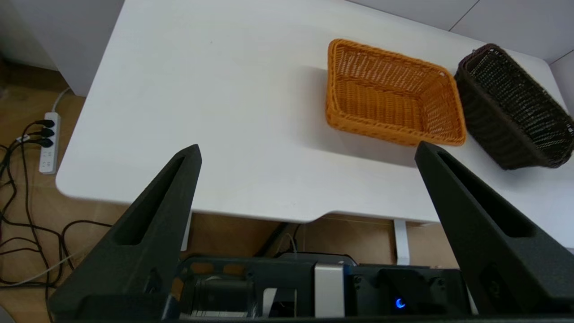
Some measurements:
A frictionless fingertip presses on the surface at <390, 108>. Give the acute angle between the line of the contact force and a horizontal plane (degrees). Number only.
88
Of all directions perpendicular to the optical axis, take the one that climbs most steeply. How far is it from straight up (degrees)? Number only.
62
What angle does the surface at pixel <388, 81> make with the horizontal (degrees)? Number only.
77
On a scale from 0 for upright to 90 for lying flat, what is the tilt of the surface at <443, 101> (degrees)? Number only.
6
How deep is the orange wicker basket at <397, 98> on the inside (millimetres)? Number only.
89
